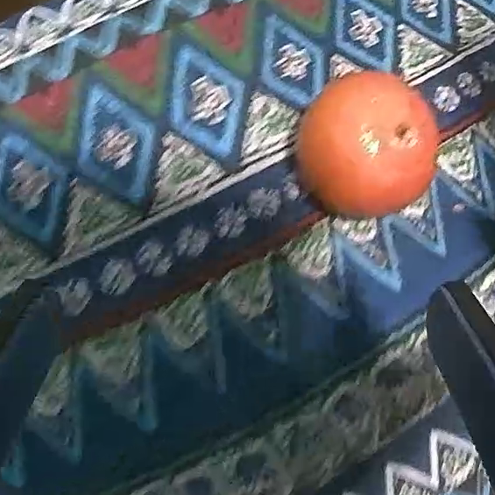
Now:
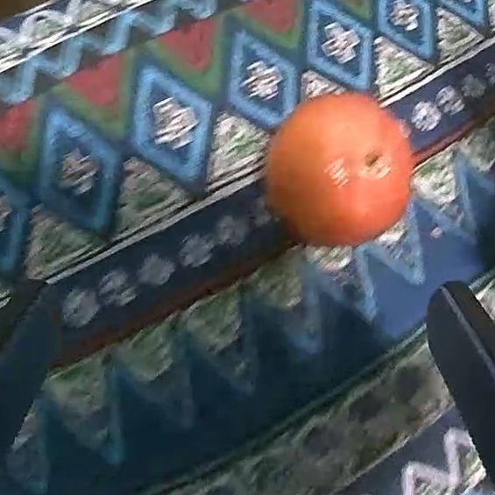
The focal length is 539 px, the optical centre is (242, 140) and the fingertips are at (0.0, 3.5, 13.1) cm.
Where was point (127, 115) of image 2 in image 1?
[164, 92]
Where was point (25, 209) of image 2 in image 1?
[64, 182]
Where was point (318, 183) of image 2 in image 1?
[349, 156]
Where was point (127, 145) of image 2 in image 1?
[164, 121]
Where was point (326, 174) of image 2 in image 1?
[357, 146]
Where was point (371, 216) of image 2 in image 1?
[400, 187]
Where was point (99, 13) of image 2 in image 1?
out of view
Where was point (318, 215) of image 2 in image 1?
[348, 186]
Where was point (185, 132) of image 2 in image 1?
[220, 109]
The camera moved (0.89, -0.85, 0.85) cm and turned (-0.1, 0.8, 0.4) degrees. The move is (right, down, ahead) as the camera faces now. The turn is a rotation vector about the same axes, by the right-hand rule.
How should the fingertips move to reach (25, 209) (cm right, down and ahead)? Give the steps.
Same point in image 1: (64, 182)
Lens distortion: too large to triangulate
Depth ~ 16.8 cm
Right of the camera ~ -7.2 cm
Down from the camera ~ 2.3 cm
Offset = (right, down, depth) - fingertips = (-7.2, 2.3, 16.8) - (0.0, 3.5, 13.1) = (-7.2, -1.2, 3.7) cm
Would the fingertips close on that exact spot? no
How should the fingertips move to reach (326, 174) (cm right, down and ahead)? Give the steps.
Same point in image 1: (357, 146)
Lens distortion: small
Without the rotation = (357, 146) rotated by (0.1, -0.8, -0.4) degrees = (349, 144)
Shift in y = 144 - 174 = -30 px
Pixels from centre = 144 - 140 = 4 px
Depth = (focal length * move down - pixels from centre * move ahead) / shift = (539 * (-0.85) - 4 * 0.85) / (-30) = (-458.15 - 3.4) / (-30) = -461.55 / (-30) = 15.4 cm
Right of the camera = (x - centre x) * depth / focal length = (326 - 242) * 15.4 / 539 = 2.4 cm
Down from the camera = (y - centre y) * depth / focal length = (174 - 140) * 15.4 / 539 = 1.0 cm
Offset = (right, down, depth) - fingertips = (2.4, 1.0, 15.4) - (0.0, 3.5, 13.1) = (2.4, -2.5, 2.3) cm
Would the fingertips close on that exact spot? no
